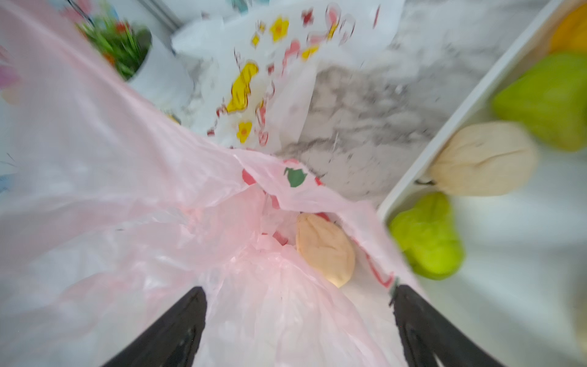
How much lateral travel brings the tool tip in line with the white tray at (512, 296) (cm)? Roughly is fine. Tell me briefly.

22 cm to the right, approximately.

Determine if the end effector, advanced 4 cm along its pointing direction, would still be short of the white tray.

Yes.

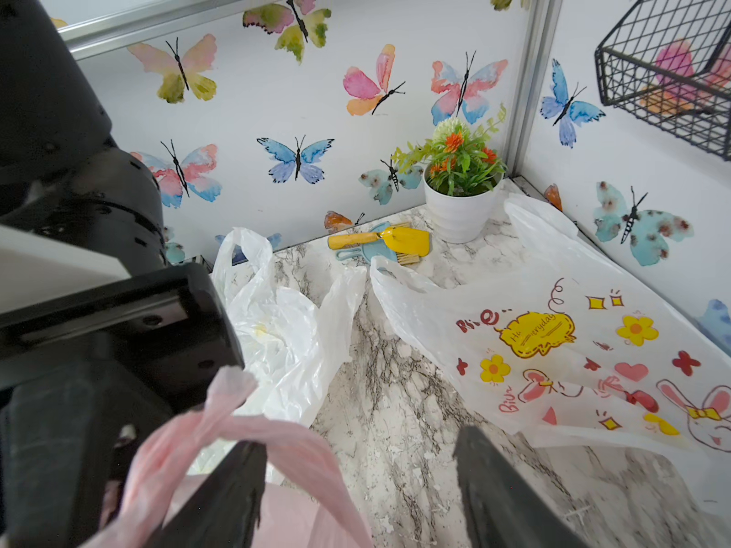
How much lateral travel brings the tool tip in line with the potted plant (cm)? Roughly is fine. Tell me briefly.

16 cm to the right, approximately.

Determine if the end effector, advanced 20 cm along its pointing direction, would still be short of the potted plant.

Yes.

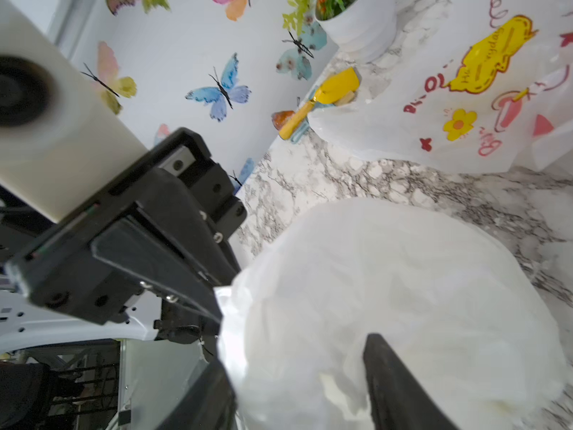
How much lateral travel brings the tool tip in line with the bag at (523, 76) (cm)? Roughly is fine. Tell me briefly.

21 cm to the right, approximately.

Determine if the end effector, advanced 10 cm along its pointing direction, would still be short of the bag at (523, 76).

Yes.

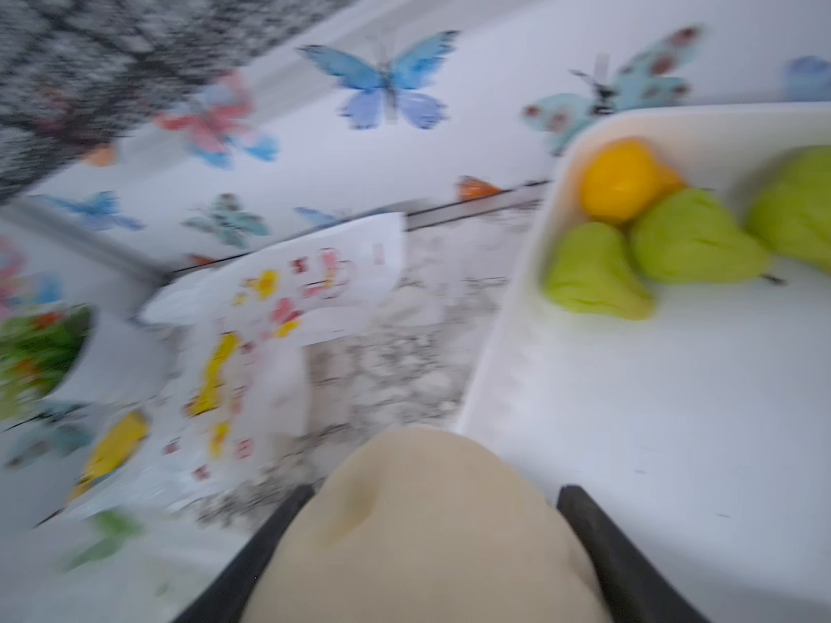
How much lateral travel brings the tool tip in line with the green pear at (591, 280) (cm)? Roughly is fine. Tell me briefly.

12 cm to the right, approximately.

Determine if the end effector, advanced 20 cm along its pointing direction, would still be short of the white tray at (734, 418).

No.

